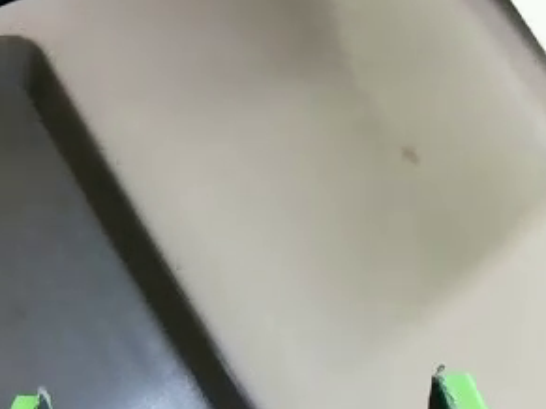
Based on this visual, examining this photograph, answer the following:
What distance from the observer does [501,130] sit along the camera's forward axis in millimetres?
548

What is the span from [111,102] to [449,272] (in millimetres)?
267

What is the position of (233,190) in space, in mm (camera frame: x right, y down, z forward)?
(-26, -9, 449)

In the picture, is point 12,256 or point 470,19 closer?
point 12,256

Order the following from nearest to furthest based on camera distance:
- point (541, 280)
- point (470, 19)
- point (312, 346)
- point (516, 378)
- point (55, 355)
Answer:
point (55, 355), point (312, 346), point (516, 378), point (541, 280), point (470, 19)

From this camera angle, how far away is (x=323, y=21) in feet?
1.727

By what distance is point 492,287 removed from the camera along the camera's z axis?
49.0cm

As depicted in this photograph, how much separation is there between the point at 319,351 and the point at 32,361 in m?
0.179

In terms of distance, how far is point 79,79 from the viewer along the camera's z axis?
44.2 centimetres

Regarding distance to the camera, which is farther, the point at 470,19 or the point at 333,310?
the point at 470,19

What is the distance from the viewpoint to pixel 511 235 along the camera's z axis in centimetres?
51.3

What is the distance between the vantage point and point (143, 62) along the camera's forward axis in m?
0.463

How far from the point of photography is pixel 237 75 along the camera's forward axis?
0.482m

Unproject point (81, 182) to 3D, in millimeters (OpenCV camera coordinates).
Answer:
(-117, -13, 407)

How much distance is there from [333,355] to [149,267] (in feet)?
0.438

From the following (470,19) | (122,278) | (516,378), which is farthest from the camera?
(470,19)

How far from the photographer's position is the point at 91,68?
44.8 cm

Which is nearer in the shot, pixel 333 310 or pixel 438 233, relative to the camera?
pixel 333 310

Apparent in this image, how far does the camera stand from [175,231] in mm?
427

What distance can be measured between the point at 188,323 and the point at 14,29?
24.0 centimetres

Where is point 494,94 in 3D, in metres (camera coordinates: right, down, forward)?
(0.191, -0.093, 0.559)

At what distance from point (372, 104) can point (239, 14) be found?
12.2 cm

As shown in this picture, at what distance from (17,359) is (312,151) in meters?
0.245
